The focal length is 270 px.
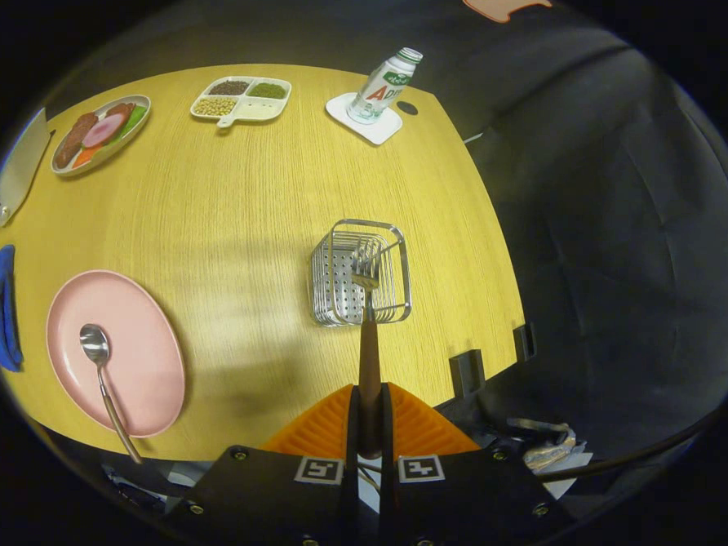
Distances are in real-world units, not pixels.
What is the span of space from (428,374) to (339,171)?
370 mm

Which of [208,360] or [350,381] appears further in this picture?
[350,381]

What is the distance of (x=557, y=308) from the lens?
0.686m

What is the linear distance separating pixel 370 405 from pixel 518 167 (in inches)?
32.51

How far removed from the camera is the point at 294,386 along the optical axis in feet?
0.886

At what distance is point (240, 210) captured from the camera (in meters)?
0.304

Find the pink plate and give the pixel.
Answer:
(139,339)

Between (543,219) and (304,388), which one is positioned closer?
(304,388)

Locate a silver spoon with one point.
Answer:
(104, 379)

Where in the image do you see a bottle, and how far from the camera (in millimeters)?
(384, 86), 335 millimeters

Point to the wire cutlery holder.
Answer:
(343, 288)

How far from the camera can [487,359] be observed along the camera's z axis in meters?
0.405

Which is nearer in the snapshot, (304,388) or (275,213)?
(304,388)

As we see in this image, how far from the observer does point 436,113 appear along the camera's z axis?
582mm

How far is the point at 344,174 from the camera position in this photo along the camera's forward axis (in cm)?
38.9

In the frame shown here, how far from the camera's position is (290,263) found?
1.026ft

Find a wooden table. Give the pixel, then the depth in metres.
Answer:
[237, 216], 0.300 metres

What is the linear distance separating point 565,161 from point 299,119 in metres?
0.672

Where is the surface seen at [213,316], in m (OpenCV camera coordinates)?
(-0.165, 0.052, 0.256)

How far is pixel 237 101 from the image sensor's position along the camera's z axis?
0.332 m

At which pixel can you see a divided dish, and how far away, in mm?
(241,99), 339 mm

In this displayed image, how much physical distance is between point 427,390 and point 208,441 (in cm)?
30.1

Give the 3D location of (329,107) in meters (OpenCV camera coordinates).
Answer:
(-0.068, -0.361, 0.412)
